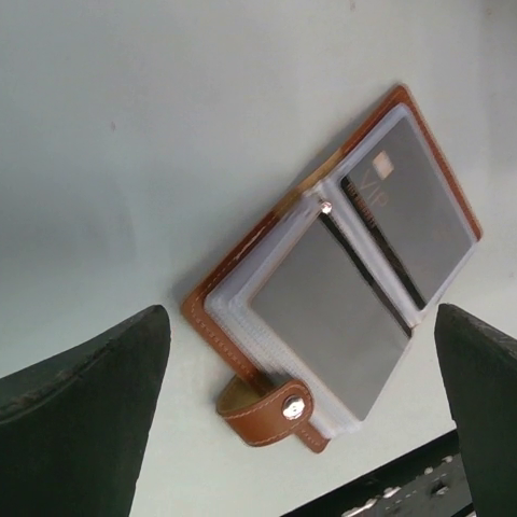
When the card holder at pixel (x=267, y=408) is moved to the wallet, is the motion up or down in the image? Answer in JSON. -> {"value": "up"}
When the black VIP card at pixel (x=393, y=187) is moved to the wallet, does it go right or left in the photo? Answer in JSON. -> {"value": "left"}
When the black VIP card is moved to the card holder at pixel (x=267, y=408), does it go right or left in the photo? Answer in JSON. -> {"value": "left"}
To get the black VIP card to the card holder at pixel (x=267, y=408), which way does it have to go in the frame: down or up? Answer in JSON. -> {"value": "down"}
